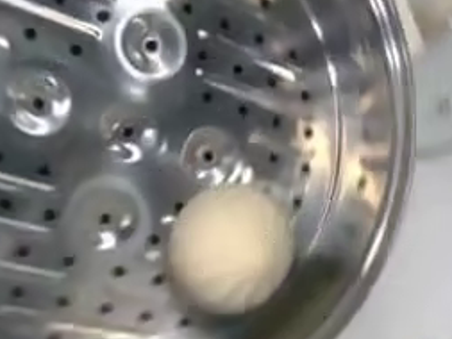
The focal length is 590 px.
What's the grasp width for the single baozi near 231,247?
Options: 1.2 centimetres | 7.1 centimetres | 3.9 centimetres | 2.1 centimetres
7.1 centimetres
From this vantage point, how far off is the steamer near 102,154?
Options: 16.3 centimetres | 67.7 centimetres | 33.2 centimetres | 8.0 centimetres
33.2 centimetres
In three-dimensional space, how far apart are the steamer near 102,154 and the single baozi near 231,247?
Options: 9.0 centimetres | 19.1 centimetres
9.0 centimetres
